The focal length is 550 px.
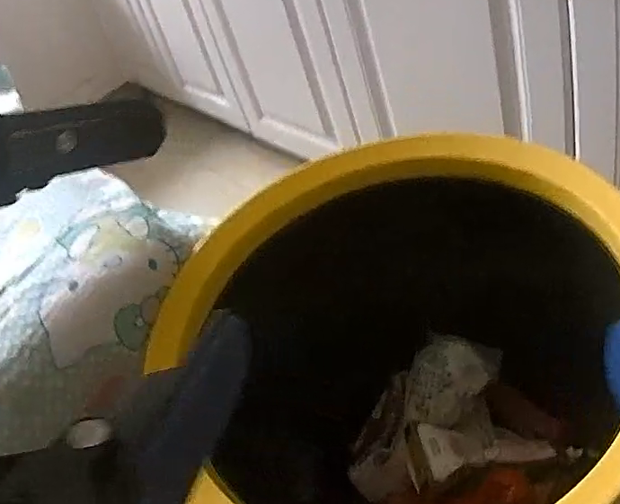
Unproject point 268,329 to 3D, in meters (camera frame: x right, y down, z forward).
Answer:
(-0.029, 0.051, 0.364)

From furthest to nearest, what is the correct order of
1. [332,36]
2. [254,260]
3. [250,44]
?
[250,44] → [332,36] → [254,260]

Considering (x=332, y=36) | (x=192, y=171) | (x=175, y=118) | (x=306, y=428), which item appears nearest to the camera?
(x=306, y=428)

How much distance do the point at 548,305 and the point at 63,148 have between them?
305 mm

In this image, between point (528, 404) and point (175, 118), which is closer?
point (528, 404)

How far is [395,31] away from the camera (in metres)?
0.670

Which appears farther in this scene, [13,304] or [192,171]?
[192,171]

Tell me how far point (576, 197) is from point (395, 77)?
50.8 cm

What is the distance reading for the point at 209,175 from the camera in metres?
1.371

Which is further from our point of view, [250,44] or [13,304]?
[250,44]

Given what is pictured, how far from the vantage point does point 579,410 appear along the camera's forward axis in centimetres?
37.0

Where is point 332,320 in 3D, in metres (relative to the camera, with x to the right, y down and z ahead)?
(0.015, 0.051, 0.408)

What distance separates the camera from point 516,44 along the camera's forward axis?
1.761 ft

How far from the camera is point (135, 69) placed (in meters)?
1.657

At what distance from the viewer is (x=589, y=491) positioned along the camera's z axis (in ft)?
0.558

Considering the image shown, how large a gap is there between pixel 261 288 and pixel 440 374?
0.144 m

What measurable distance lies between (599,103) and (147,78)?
4.747 ft

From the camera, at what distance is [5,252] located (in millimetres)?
329

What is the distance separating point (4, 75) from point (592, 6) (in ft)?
2.438

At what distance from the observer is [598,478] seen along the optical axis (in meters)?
0.172

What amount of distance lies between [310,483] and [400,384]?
0.397 ft

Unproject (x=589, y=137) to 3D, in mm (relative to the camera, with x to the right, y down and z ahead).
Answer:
(307, -123, 544)

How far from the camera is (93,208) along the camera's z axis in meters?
0.336
